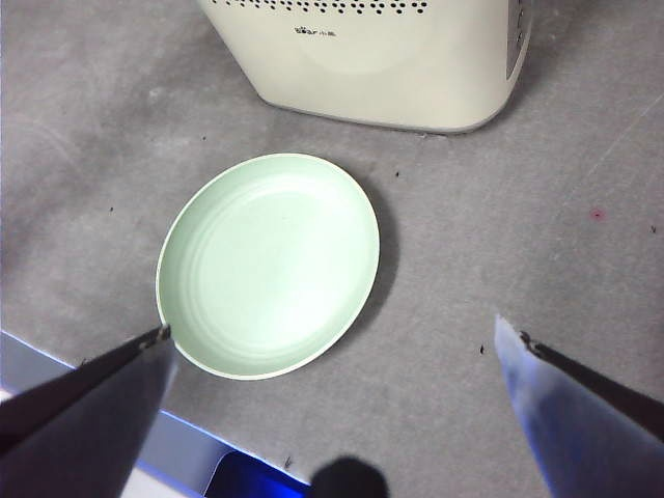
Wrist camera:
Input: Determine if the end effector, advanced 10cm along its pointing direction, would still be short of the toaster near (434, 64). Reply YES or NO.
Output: YES
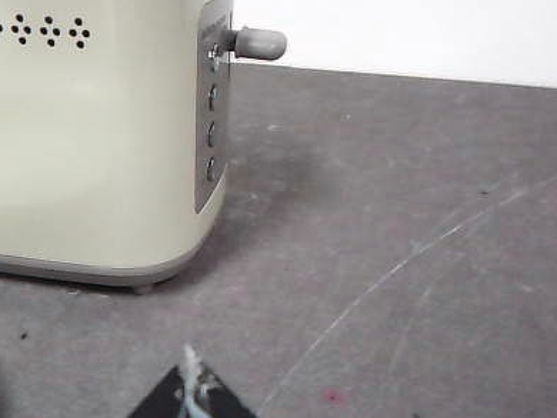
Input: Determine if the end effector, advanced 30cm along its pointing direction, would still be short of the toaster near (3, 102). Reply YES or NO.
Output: NO
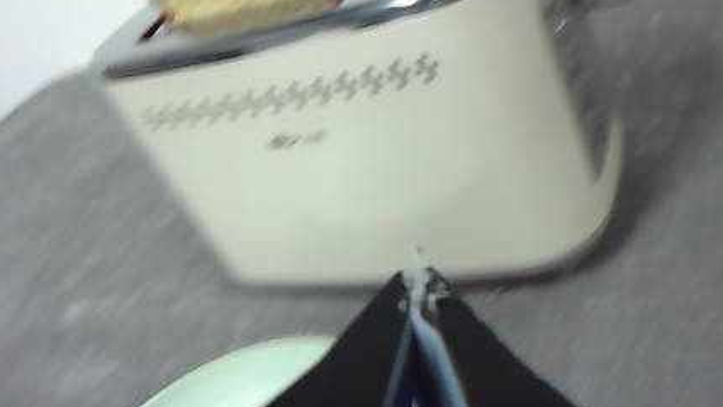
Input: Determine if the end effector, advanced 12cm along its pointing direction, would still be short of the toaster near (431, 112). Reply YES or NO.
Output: YES
